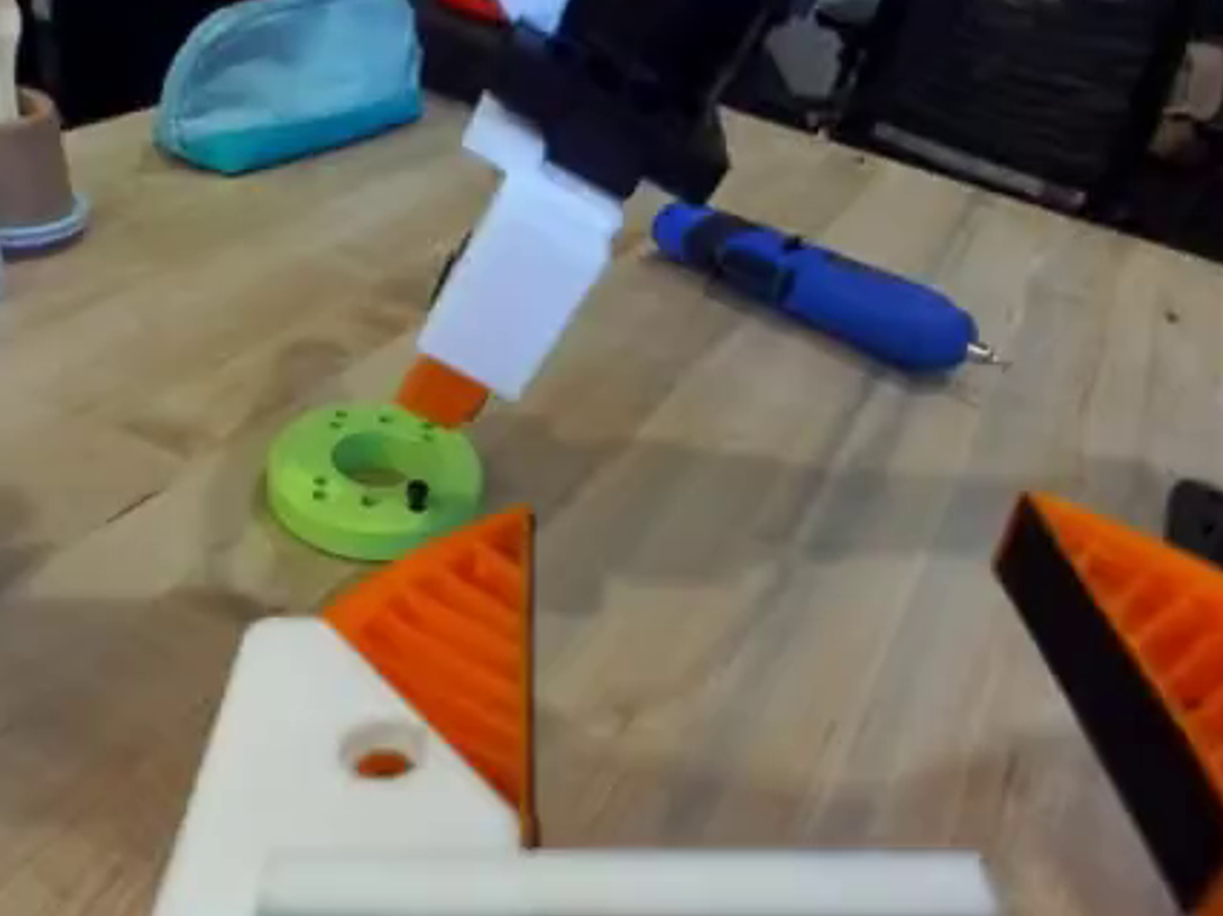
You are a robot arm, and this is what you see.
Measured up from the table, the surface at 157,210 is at 0.0 inches.
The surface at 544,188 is 6.8 inches above the table.
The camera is 11.0 inches above the table.
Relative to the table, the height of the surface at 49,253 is 0.0 inches.
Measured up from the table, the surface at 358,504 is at 0.7 inches.
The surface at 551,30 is 8.2 inches above the table.
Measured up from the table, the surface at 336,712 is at 7.6 inches.
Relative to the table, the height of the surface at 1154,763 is 8.0 inches.
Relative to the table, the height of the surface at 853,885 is 8.4 inches.
